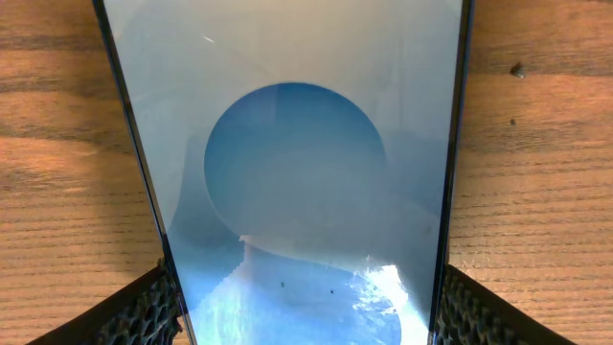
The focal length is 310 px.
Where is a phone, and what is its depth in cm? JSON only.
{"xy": [292, 96], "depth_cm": 7.4}
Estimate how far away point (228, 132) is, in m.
0.078
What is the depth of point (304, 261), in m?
0.090
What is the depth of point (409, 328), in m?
0.098
